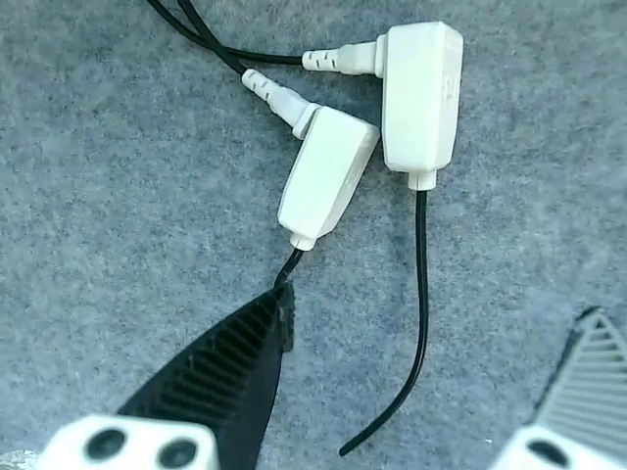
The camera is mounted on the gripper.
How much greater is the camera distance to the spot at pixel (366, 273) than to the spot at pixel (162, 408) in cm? 12.2cm
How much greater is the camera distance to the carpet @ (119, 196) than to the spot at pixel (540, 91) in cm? 5.6cm
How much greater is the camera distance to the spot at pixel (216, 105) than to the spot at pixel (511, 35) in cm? 3.7cm
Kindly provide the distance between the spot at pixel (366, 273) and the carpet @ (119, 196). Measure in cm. 13.6cm
